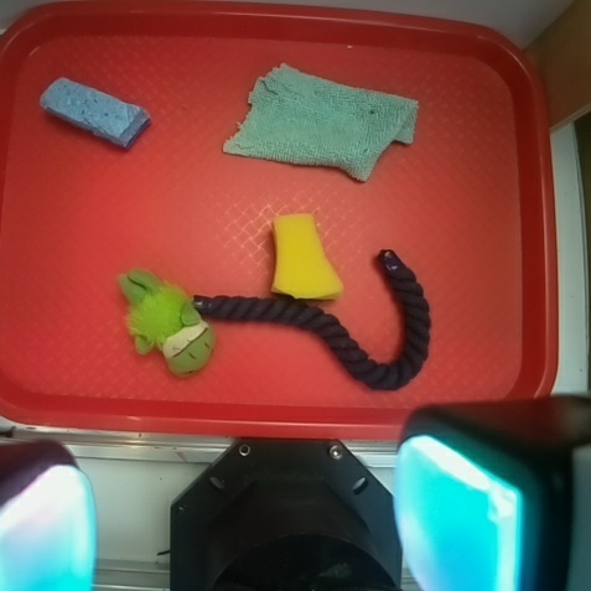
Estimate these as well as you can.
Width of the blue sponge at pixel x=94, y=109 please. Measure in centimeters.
Just about 2.9 centimeters.

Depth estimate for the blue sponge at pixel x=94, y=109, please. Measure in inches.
10.5 inches, roughly.

